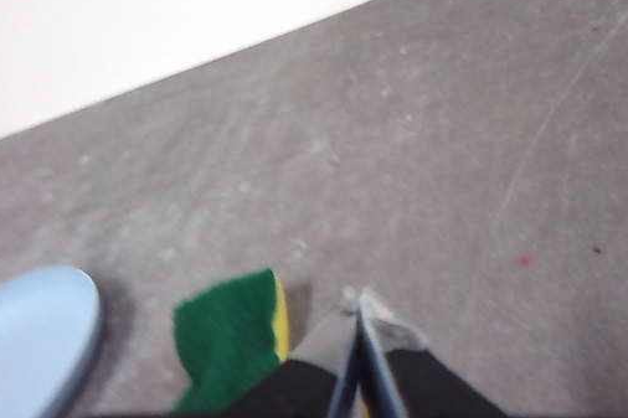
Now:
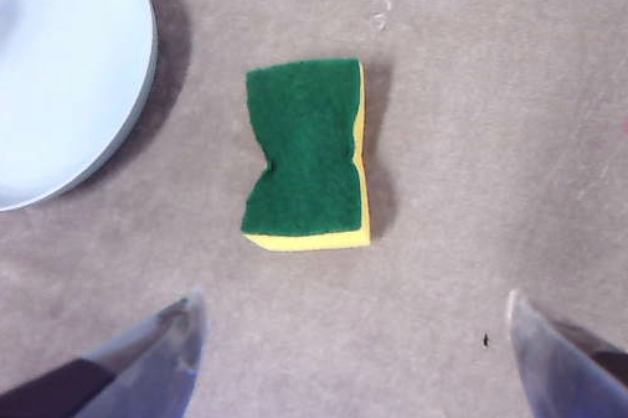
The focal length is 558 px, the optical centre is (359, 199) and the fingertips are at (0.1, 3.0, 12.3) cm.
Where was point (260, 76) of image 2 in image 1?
[185, 307]
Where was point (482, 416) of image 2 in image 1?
out of view
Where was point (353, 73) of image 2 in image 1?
[269, 279]
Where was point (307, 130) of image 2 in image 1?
[228, 334]
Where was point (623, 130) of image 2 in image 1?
[516, 266]
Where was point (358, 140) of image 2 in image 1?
[281, 338]
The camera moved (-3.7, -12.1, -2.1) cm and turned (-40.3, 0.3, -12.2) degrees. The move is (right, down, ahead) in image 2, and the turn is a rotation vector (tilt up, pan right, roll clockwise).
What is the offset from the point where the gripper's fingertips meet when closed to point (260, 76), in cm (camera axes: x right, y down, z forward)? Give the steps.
In image 1: (185, 307)
Lens distortion: small
Corrected for the turn = (185, 307) rotated by (40.3, -0.3, 12.2) degrees = (181, -162)
Disparity in y = -162 - 76 = -238 px
Pixels from centre = -162 - 199 = -361 px
Depth = (focal length × move down - pixels from centre × move ahead) / disparity = (558 × (-12.1) - (-361) × (-2.1)) / (-238) = (-6751.8 - 758.1) / (-238) = -7509.9 / (-238) = 31.6 cm
Right of the camera = (x - centre x) × depth / focal length = (260 - 359) × 31.6 / 558 = -5.6 cm
Down from the camera = (y - centre y) × depth / focal length = (76 - 199) × 31.6 / 558 = -7.0 cm
Offset = (right, down, depth) - fingertips = (-5.6, -7.0, 31.6) - (0.1, 3.0, 12.3) = (-5.7, -10.0, 19.3) cm
Is that point where the fingertips would close? no
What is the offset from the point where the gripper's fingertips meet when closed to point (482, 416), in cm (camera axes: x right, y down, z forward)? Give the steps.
In image 1: out of view, so can't triangulate
Estimated depth ≈ 27.4 cm
Right of the camera = (x - centre x) × depth / focal length = (482 - 359) × 27.4 / 558 = 6.0 cm
Down from the camera = (y - centre y) × depth / focal length = (416 - 199) × 27.4 / 558 = 10.7 cm
Offset = (right, down, depth) - fingertips = (6.0, 10.7, 27.4) - (0.1, 3.0, 12.3) = (5.9, 7.7, 15.1) cm
Is that point where the fingertips would close? no
